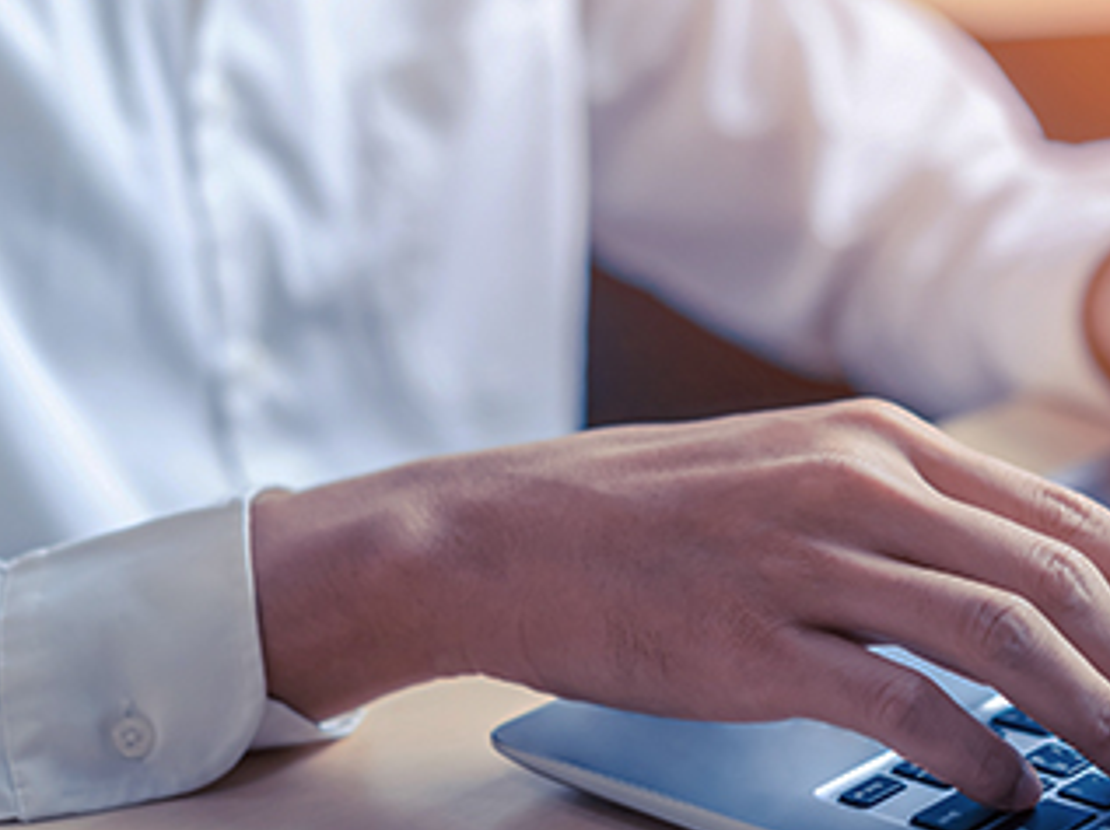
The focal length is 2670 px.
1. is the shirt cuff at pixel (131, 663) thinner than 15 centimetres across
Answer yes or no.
yes
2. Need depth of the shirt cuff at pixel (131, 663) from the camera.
56.3 centimetres
